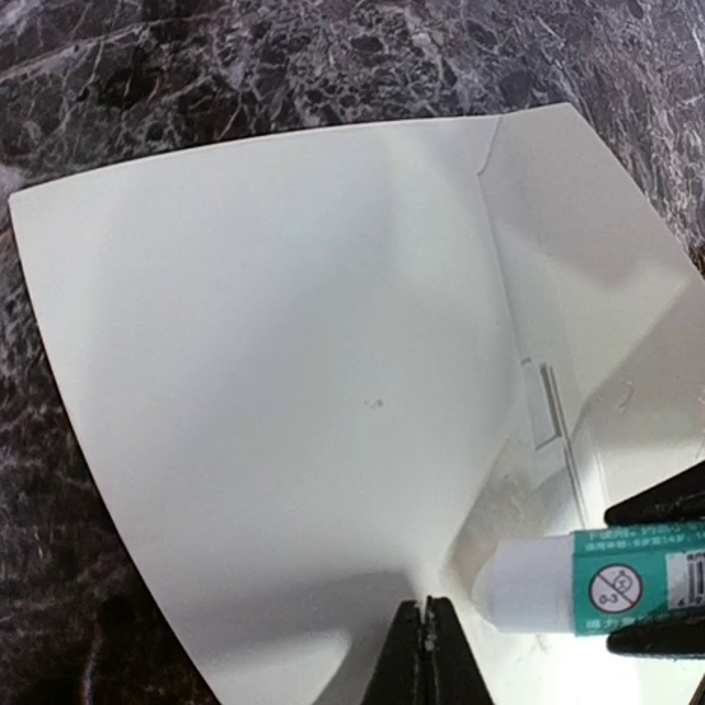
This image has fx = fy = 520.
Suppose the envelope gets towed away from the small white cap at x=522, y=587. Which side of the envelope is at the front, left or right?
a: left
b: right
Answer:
a
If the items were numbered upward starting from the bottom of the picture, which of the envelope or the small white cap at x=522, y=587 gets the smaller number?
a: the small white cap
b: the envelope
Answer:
a
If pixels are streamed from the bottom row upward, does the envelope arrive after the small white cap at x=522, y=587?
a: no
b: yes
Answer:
b
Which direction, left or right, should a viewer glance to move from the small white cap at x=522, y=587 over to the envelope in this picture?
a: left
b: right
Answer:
a
